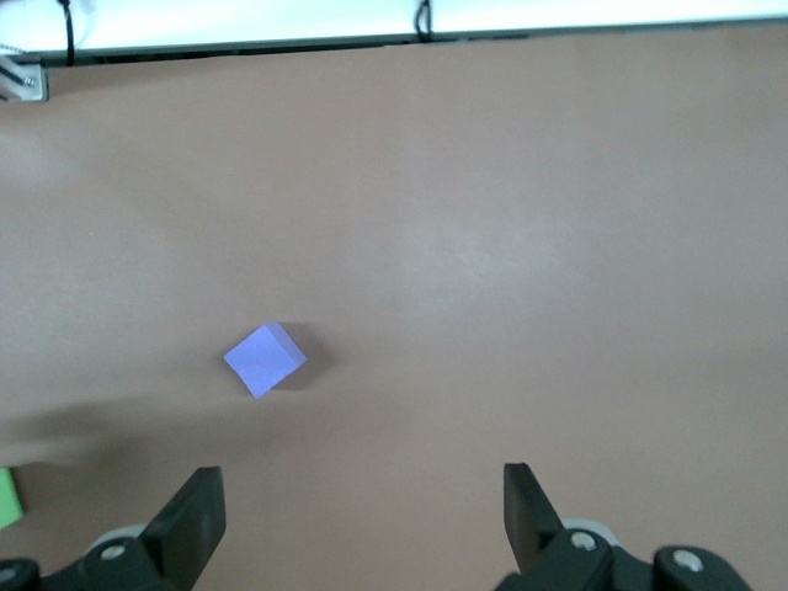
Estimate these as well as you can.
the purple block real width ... 6.6 cm
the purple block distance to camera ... 50.4 cm
